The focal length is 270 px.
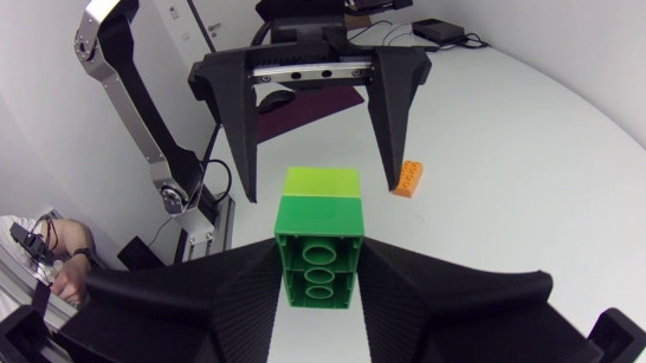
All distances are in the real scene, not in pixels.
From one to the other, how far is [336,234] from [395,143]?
0.193 ft

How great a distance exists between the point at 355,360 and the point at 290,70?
301 mm

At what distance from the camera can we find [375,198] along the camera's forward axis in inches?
17.00

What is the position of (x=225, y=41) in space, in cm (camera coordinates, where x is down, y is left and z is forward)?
(-140.4, 99.2, 233.8)

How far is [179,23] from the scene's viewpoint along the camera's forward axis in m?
2.075

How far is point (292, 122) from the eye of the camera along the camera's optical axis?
2.347 feet

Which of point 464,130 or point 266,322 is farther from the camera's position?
point 464,130

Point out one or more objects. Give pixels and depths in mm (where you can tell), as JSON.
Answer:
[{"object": "dark green brick", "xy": [320, 251], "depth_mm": 115}, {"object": "orange brick", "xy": [405, 177]}]

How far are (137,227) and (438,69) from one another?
1.735 meters

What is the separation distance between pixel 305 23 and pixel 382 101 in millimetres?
71

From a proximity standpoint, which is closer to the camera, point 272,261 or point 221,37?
point 272,261

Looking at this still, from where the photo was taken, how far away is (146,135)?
1.106 feet

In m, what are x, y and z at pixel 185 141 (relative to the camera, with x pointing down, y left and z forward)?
(-0.351, 1.234, 2.172)

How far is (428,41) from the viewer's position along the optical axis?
0.880 m

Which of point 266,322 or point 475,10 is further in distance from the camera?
point 475,10

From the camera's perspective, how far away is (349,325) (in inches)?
11.64

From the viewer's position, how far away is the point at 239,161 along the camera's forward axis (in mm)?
132

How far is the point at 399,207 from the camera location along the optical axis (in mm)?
402
